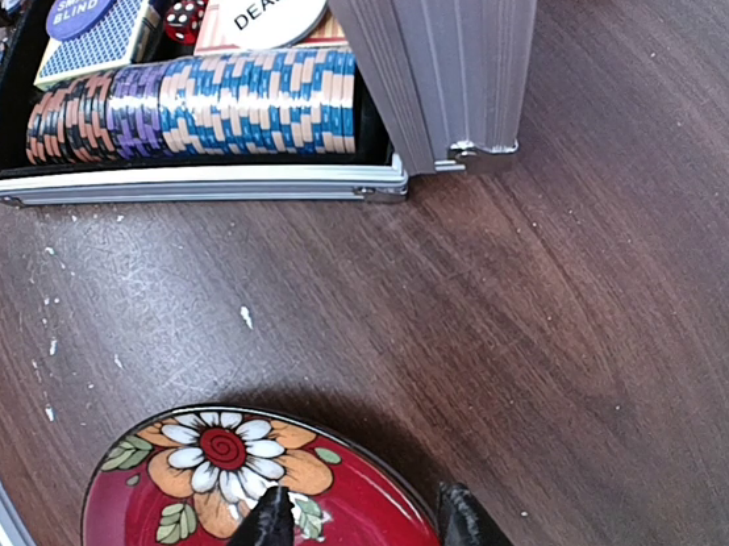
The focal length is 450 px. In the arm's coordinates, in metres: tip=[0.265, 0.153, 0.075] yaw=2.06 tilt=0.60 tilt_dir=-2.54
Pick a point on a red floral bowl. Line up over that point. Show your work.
Red floral bowl: pixel (178, 483)
Spot straight below the gripper: (376, 456)
Offset right in the image ≈ -0.080 m
Offset up in the image ≈ -0.020 m
Image right, in the arm's axes = (cos(yaw), sin(yaw)) = (cos(2.06), sin(2.06)) = (-0.470, 0.883)
Image up, in the arm's axes = (-sin(yaw), cos(yaw)) = (-0.883, -0.470)
Move = offset right · image right + offset up · image up = -0.080 · (-0.470, 0.883) + (-0.020) · (-0.883, -0.470) = (0.055, -0.061) m
New position = tip + move = (0.265, 0.153) + (0.055, -0.061) = (0.320, 0.092) m
Length of the move = √(0.055² + (-0.061)²) = 0.082 m
Lined up already (within 0.02 m)? 0.082 ≥ 0.02, so no
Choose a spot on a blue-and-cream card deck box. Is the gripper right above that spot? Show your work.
Blue-and-cream card deck box: pixel (99, 32)
Spot straight below the gripper: (376, 456)
Offset right in the image ≈ -0.126 m
Offset up in the image ≈ 0.178 m
Image right, in the arm's axes = (cos(yaw), sin(yaw)) = (cos(2.06), sin(2.06)) = (-0.470, 0.883)
Image up, in the arm's axes = (-sin(yaw), cos(yaw)) = (-0.883, -0.470)
Move = offset right · image right + offset up · image up = -0.126 · (-0.470, 0.883) + 0.178 · (-0.883, -0.470) = (-0.098, -0.195) m
New position = tip + move = (0.265, 0.153) + (-0.098, -0.195) = (0.167, -0.042) m
Length of the move = √((-0.098)² + (-0.195)²) = 0.218 m
Lined up (within 0.02 m)? 0.218 ≥ 0.02, so no
